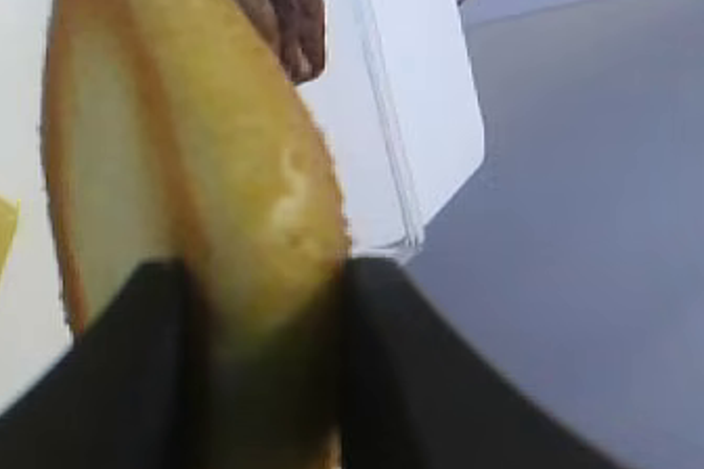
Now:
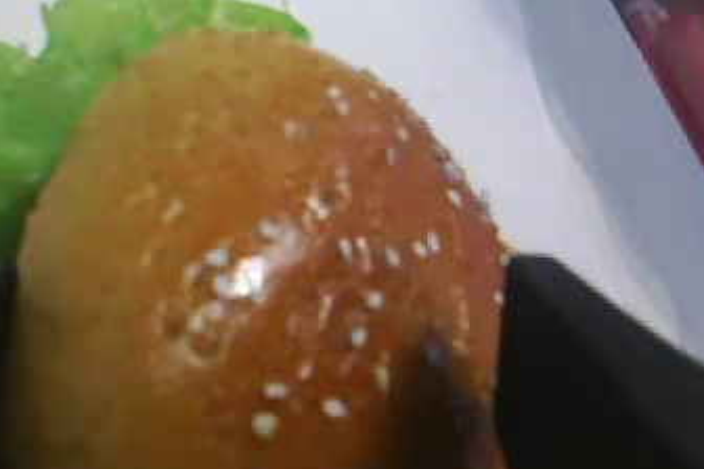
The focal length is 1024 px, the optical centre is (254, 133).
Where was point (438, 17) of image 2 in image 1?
[29, 61]
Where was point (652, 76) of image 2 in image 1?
hidden
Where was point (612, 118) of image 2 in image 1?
hidden
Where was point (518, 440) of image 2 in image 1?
on the gripper
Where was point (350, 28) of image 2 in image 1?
out of view
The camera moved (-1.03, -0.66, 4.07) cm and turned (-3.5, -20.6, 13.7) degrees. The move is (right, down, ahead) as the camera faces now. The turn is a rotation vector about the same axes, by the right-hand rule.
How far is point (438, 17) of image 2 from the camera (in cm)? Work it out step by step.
Match in image 1: (29, 61)
Lens distortion: small
Without the rotation = (29, 61) rotated by (3.5, 20.6, -13.7) degrees = (380, 10)
Disparity in x = 380 − 438 = -58 px
Pixels from centre = 380 − 254 = 126 px
Depth = (focal length × move right − pixels from centre × move ahead) / disparity = (1024 × (-1.03) − 126 × 4.07) / (-58) = (-1054.72 − 512.82) / (-58) = -1567.54 / (-58) = 27.0 cm
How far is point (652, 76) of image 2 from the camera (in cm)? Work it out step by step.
Match in image 1: hidden, so can't triangulate
Depth ≈ 28.3 cm
